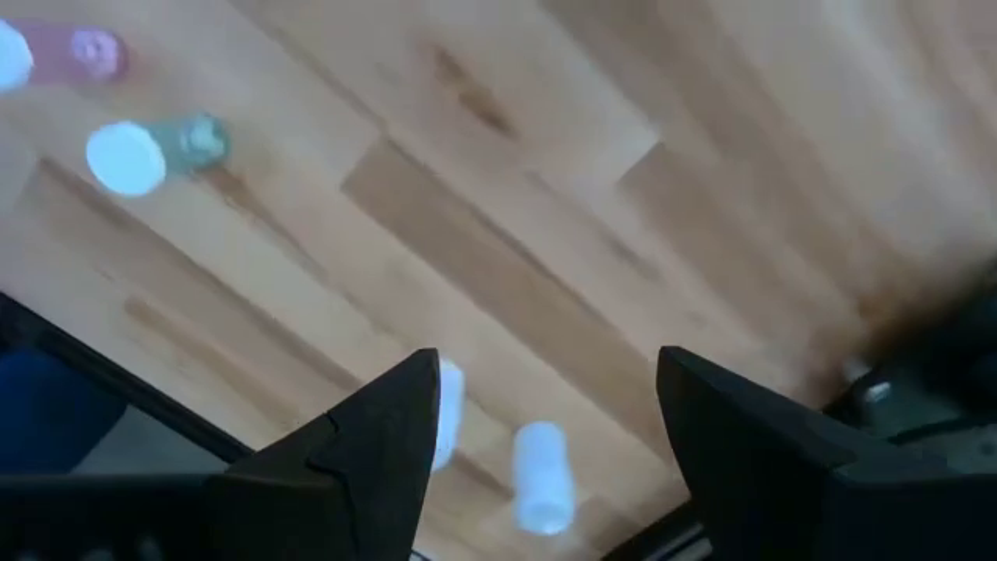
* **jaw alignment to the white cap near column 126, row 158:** left: 6 in and up: 1 in
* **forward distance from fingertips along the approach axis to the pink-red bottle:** 5 in
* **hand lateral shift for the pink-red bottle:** left: 8 in
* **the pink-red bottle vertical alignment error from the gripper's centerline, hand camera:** up: 3 in
